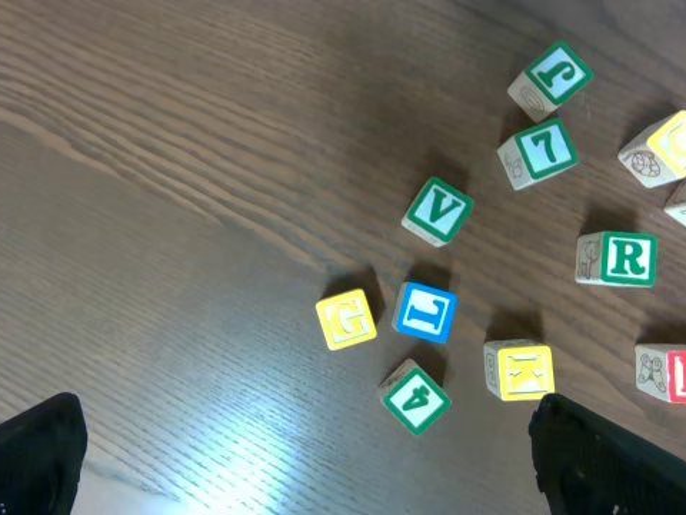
(1) In this picture, how far from the camera is the spot at pixel (109,248)? [centimeters]
Solution: 31cm.
(2) Estimate the camera's range to the spot at pixel (409,206). [centimeters]
Solution: 31cm.
(3) So how far away from us is the spot at pixel (463,150) in this picture? [centimeters]
Solution: 31cm.
(4) From this vantage point, how far off is the spot at pixel (380,428)? [centimeters]
Solution: 30cm.
(5) What's the distance to the spot at pixel (205,195) from the camera position? [centimeters]
Solution: 31cm.
(6) Depth of the spot at pixel (419,211) from the viewer? [centimeters]
Solution: 28cm.
